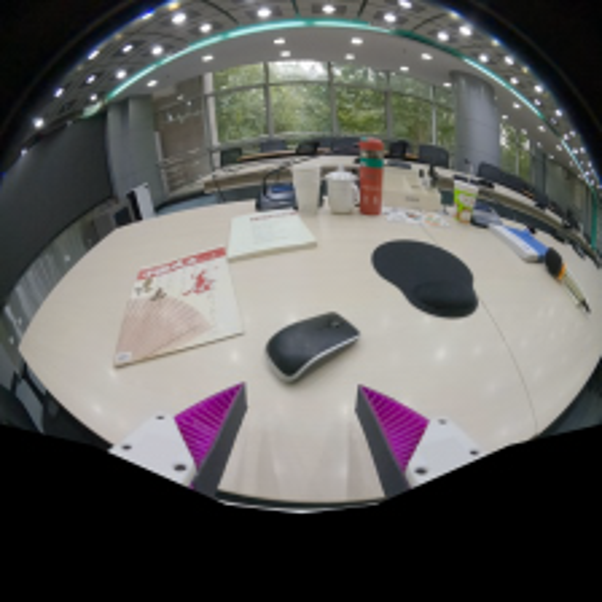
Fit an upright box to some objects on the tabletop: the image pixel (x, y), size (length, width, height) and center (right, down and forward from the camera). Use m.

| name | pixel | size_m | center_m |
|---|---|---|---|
| black computer mouse | [299, 348] | [0.103, 0.055, 0.026] | [0.014, 0.050, 0.260] |

